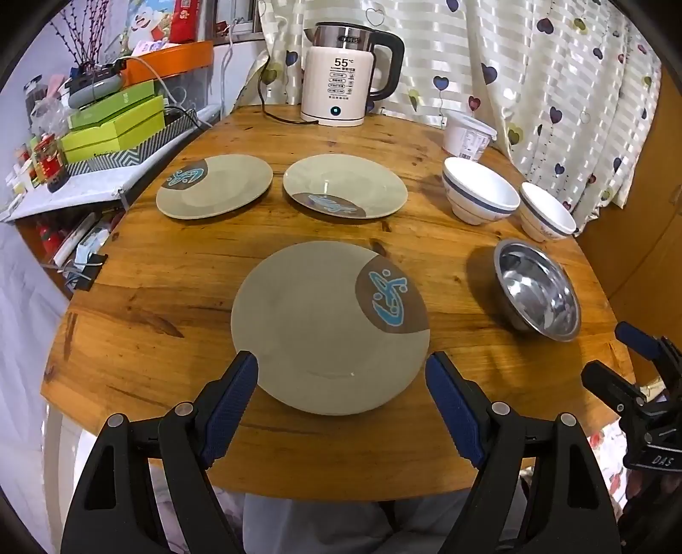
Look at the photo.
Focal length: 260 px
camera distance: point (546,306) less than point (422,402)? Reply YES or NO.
NO.
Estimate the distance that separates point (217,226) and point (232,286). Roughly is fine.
3 inches.
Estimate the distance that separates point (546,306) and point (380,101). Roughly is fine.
24 inches.
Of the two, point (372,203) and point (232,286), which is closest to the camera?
Point (232,286).
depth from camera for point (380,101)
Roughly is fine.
22 inches.
